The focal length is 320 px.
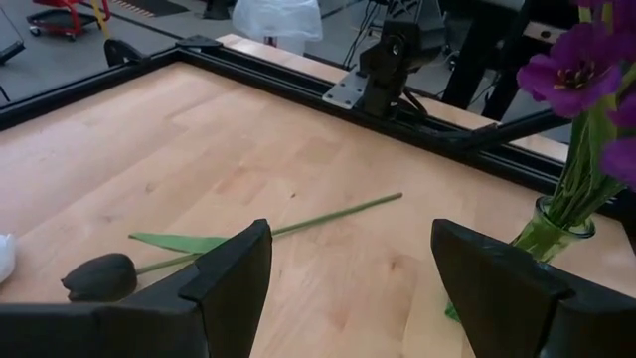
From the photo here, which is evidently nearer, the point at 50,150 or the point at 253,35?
the point at 50,150

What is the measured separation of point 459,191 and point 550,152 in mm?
217

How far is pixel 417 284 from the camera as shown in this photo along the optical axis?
0.987ft

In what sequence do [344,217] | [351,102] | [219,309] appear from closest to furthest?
[219,309] → [344,217] → [351,102]

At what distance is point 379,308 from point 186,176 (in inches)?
9.72

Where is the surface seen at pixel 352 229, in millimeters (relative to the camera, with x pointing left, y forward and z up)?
(-33, 341, -50)

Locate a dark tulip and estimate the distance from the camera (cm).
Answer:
[99,275], 22.8 cm

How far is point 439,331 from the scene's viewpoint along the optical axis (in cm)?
26.9

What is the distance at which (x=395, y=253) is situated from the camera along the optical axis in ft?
1.07

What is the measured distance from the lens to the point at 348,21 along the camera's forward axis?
12.136 ft

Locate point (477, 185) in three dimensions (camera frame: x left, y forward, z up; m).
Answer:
(-0.211, 0.431, -0.005)

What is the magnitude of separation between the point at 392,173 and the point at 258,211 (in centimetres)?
18.4

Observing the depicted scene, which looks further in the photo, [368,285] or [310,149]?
[310,149]

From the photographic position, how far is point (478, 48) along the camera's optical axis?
788 mm

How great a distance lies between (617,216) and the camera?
0.42m

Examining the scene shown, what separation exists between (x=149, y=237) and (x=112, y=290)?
5.6 cm

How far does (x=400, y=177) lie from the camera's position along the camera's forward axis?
16.48 inches

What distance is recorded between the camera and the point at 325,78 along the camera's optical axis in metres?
0.59

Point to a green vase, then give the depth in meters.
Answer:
[551,234], 0.194 meters
